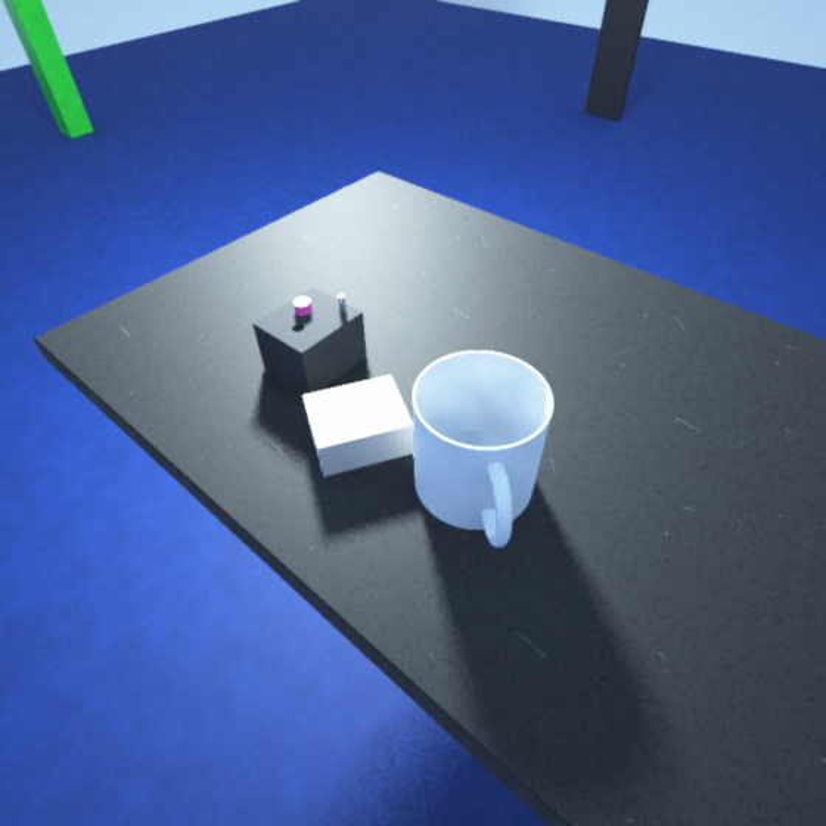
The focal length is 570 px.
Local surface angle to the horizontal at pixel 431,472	90°
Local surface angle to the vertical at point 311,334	89°
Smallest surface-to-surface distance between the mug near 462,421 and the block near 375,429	0.8 centimetres
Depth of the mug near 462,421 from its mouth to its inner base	8.6 centimetres
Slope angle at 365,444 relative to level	89°
